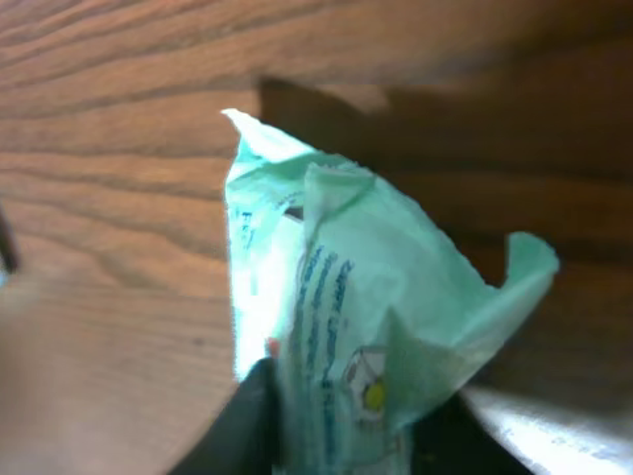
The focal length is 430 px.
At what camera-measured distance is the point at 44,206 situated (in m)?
0.175

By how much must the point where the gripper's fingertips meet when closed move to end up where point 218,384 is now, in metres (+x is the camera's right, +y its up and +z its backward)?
(-0.035, -0.014, -0.047)

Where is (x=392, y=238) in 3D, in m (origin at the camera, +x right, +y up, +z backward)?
(0.013, 0.000, -0.071)

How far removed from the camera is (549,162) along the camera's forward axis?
0.076m

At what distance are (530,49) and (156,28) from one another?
9.7 centimetres

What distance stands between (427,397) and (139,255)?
0.114 metres

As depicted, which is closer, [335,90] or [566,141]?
[566,141]

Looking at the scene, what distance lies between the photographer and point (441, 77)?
3.23 inches

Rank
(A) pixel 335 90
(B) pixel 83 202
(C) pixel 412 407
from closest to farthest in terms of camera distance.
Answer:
(C) pixel 412 407 → (A) pixel 335 90 → (B) pixel 83 202

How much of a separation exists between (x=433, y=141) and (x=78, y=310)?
16.3 cm

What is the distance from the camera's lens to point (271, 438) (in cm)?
6.7

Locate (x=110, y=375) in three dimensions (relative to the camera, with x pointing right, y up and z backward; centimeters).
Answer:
(-8.6, -5.7, -18.0)

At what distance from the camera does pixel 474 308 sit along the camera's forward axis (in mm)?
71

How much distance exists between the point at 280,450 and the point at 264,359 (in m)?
0.015

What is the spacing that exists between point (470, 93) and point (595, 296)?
0.044 metres

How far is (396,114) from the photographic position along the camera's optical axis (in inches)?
3.49

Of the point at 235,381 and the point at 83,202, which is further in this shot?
the point at 83,202

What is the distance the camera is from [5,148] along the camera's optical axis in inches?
7.10

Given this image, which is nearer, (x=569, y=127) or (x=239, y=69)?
(x=569, y=127)

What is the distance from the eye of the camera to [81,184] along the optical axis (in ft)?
0.515

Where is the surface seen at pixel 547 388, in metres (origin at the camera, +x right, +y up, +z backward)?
(0.047, -0.031, -0.085)

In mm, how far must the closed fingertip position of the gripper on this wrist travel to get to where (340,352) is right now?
31

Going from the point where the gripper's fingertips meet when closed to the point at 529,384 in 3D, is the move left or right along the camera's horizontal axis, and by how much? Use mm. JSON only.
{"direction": "right", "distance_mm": 41}

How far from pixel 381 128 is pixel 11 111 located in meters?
0.159

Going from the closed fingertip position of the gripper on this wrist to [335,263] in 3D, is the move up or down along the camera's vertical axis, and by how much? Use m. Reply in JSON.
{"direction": "up", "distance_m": 0.030}

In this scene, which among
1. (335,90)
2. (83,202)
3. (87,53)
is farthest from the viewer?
(83,202)

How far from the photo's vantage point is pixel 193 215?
129mm
